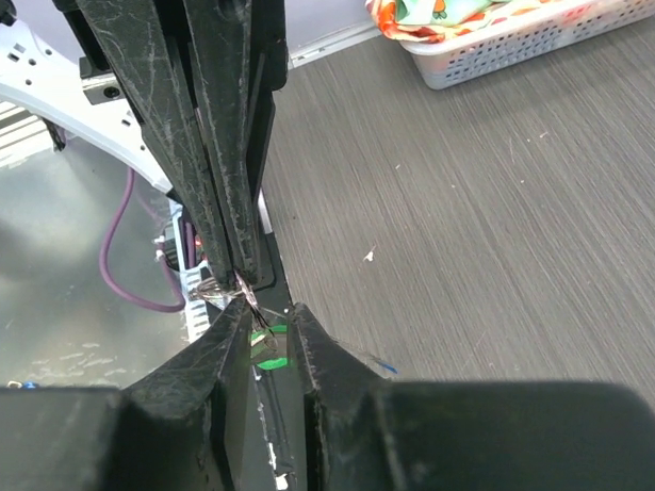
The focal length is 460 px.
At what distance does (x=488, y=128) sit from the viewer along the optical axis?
57.7 cm

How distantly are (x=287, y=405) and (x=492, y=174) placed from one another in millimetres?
347

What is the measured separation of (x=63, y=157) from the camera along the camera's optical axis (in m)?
0.684

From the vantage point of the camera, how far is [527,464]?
0.033 meters

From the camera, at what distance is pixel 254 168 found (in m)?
0.168

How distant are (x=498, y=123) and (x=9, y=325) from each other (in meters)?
0.681

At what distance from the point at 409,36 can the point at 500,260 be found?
256 mm

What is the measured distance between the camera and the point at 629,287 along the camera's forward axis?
477mm

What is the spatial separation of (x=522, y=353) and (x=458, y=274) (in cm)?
9.8

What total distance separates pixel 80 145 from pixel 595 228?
70.2cm

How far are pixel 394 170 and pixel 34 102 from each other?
0.391m

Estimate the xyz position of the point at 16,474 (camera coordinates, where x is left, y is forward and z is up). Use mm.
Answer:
(21, 28, -16)

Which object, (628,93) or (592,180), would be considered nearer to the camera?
(592,180)

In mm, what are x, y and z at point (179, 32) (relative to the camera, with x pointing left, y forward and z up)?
(41, 123, 58)

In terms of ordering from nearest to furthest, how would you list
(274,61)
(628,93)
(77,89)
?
(274,61), (77,89), (628,93)

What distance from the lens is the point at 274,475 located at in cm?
45.0

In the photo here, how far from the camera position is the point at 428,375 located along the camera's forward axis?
1.543ft

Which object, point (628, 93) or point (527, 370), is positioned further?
point (628, 93)

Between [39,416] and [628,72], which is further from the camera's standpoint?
[628,72]

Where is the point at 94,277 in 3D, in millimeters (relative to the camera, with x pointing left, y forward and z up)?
(312, 583, -43)

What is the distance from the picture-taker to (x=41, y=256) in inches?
24.10

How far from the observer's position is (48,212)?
64.3cm

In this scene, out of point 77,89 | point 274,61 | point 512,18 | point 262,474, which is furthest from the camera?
point 512,18
